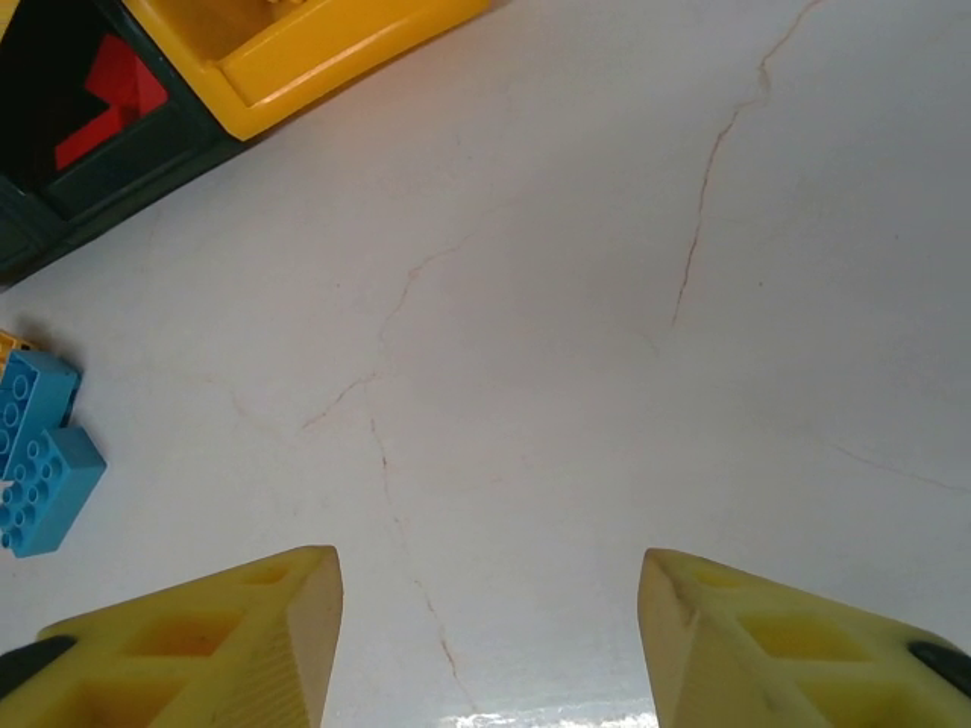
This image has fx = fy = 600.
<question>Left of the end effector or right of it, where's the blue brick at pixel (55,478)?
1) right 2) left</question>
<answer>2</answer>
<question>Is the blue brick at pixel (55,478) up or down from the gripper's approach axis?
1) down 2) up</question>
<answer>1</answer>
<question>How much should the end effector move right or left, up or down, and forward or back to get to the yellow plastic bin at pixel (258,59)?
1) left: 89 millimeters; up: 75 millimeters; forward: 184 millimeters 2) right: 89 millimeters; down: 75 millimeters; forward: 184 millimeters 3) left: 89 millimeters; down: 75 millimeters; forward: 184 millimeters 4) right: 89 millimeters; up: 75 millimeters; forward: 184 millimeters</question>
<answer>1</answer>
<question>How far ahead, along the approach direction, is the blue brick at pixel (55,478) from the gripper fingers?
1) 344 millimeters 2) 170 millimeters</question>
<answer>2</answer>
